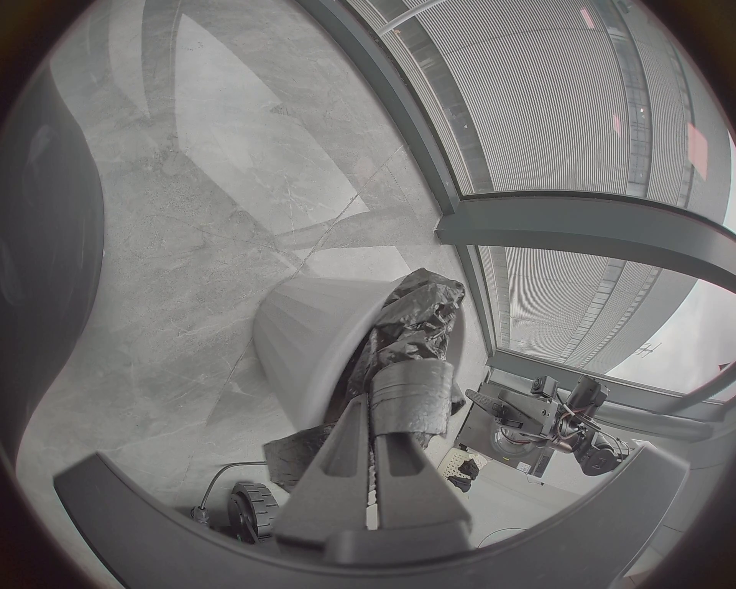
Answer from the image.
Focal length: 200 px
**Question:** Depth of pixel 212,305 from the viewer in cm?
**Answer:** 23.6 centimetres

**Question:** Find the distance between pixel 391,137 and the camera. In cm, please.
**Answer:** 40.8 centimetres

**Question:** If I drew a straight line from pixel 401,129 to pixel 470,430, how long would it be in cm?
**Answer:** 203.4 centimetres

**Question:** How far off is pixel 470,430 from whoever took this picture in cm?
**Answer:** 140.1 centimetres

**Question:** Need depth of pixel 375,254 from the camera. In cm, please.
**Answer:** 43.6 centimetres

